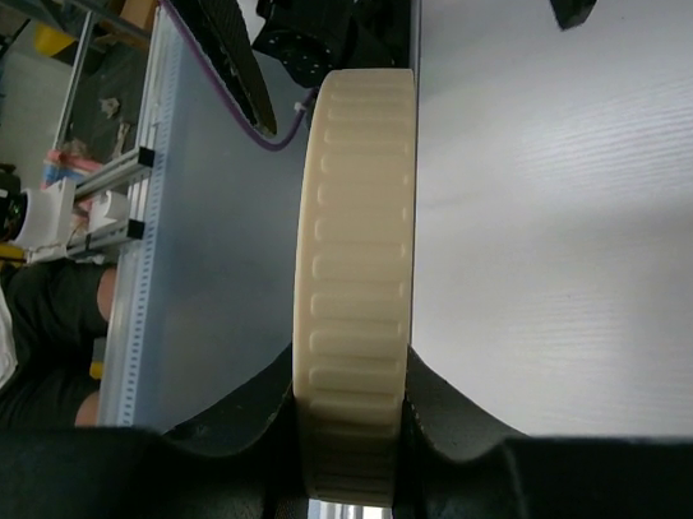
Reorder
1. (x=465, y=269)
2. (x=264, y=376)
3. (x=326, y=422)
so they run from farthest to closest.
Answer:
(x=465, y=269) → (x=264, y=376) → (x=326, y=422)

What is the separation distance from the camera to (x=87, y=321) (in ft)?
3.041

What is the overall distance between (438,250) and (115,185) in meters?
0.660

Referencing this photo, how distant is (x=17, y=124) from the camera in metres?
4.570

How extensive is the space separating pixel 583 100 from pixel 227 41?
0.310m

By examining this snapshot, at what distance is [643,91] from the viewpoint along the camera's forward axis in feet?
1.054

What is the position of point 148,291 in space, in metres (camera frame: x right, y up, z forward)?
(-0.289, -0.047, 0.740)

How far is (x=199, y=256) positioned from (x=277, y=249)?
156 millimetres

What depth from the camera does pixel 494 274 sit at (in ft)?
1.222

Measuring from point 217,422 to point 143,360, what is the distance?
70.5 cm

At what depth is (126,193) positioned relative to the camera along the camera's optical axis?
2.823 ft

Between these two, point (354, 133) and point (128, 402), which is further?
point (128, 402)

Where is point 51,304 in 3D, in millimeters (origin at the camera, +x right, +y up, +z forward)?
(-549, -83, 941)

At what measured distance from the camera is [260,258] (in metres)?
0.572

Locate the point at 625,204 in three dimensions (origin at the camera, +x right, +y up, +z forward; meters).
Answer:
(0.181, 0.035, 0.316)

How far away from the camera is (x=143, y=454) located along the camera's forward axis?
0.112ft

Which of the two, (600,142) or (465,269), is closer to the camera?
(600,142)

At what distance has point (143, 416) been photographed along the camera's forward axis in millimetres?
689

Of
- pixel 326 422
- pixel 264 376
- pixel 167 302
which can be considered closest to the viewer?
pixel 326 422

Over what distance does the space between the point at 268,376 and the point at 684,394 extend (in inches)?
10.93

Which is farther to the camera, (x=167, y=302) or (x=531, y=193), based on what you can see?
(x=167, y=302)

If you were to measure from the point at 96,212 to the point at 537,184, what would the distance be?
78.5 cm

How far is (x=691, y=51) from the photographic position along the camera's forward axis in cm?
30.6
